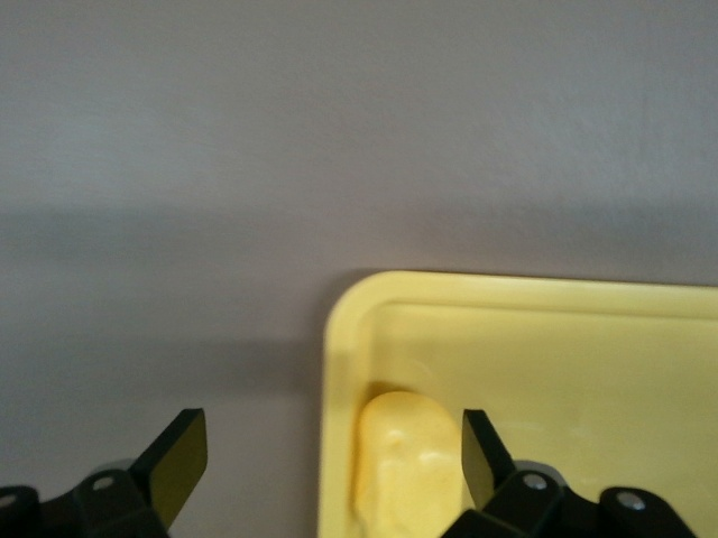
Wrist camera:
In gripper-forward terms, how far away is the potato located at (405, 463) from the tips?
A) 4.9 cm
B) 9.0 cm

A

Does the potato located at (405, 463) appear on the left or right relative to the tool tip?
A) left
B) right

B

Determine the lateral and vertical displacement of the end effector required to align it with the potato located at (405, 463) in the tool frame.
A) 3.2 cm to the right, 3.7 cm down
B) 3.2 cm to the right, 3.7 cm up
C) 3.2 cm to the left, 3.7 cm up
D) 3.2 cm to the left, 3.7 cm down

A

